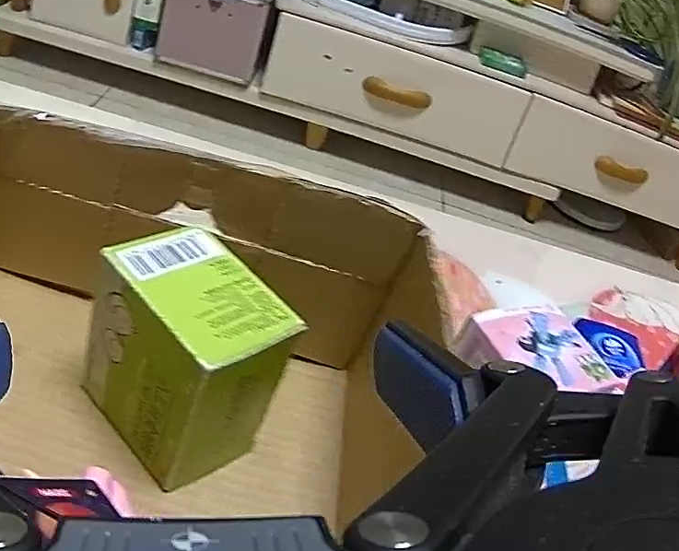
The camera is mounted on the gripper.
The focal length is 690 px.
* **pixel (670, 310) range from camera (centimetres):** 48.5
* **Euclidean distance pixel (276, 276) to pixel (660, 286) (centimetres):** 36.4
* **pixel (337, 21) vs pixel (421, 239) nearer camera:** pixel (421, 239)
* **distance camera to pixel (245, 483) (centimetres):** 25.6
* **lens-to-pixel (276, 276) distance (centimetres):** 28.8
